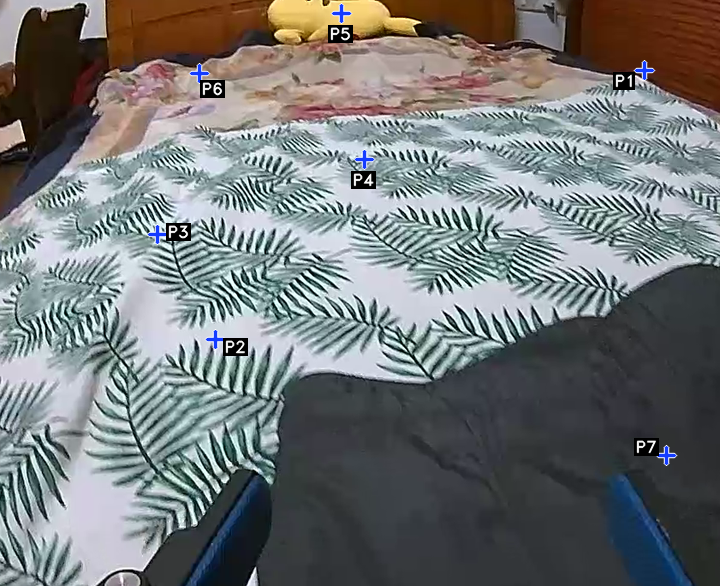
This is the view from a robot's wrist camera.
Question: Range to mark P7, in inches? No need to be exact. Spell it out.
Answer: eight inches

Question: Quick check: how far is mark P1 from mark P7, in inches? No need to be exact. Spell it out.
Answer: forty-seven inches

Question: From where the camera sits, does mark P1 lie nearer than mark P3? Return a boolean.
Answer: false

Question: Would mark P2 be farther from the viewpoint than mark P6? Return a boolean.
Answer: false

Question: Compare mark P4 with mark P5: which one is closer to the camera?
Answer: mark P4

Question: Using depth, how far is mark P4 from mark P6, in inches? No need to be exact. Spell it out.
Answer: thirty inches

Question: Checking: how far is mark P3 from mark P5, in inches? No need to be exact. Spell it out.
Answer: forty-one inches

